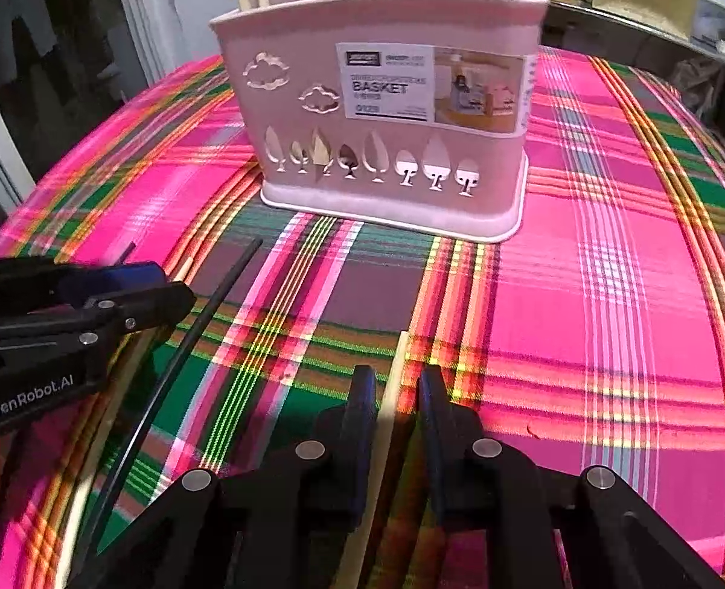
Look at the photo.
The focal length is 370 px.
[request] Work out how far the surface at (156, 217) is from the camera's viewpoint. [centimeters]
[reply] I'd say 21.9 centimeters.
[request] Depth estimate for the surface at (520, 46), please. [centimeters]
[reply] That's 9.6 centimeters.
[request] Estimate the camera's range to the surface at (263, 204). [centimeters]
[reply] Maybe 20.7 centimeters.
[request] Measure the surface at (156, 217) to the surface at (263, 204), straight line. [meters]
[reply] They're about 0.082 meters apart.
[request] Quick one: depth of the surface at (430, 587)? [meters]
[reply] 0.085 meters.
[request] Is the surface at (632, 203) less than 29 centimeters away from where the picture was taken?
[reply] yep
